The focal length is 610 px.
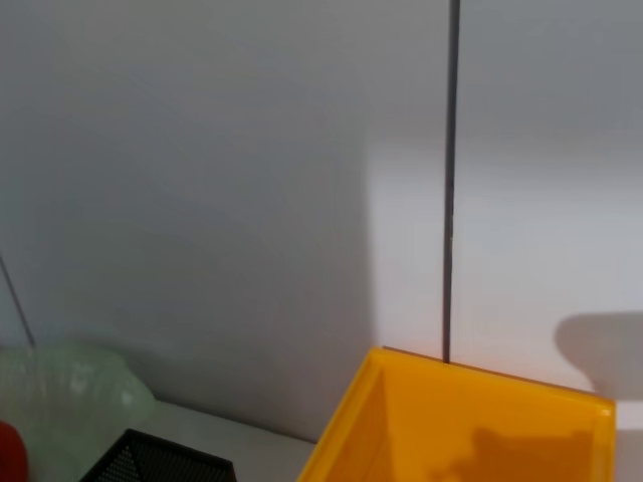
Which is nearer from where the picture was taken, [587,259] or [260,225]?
[587,259]

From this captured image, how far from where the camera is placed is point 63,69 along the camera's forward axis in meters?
0.42

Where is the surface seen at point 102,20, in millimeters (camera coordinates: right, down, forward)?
(-142, -140, 388)

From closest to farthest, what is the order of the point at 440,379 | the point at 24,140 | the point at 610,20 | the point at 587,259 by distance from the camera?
the point at 610,20
the point at 587,259
the point at 440,379
the point at 24,140

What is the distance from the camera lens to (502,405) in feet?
1.21

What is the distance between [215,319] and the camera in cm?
47.2

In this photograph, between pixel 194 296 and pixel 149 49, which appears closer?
pixel 149 49

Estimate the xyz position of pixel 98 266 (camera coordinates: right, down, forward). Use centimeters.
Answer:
(-18.8, 2.0, 50.1)

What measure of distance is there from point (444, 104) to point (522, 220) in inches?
2.94

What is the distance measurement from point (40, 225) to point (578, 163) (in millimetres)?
415

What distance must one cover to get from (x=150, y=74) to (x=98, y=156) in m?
0.09

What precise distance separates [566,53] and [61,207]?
0.38m

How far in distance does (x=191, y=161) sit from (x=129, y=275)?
13.4 centimetres

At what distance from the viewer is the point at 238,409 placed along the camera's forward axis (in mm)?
505

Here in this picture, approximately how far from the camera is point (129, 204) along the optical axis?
1.490ft

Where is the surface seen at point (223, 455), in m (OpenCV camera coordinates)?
(-0.081, 0.164, 0.471)

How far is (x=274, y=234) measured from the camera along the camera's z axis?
0.41m

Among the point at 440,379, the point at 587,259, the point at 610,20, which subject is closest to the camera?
the point at 610,20

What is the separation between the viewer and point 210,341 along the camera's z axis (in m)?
0.48

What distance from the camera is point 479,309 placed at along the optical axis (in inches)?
14.34

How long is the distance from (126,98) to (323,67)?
15.1 cm

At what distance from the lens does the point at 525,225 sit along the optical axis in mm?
327

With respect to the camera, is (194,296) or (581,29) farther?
(194,296)
